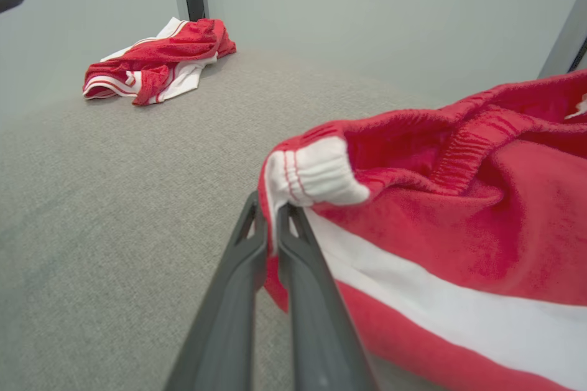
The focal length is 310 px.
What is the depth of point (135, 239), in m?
0.218
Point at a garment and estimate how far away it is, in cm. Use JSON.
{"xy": [148, 73], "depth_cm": 35.6}
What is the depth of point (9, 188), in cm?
28.2
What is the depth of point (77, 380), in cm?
15.9
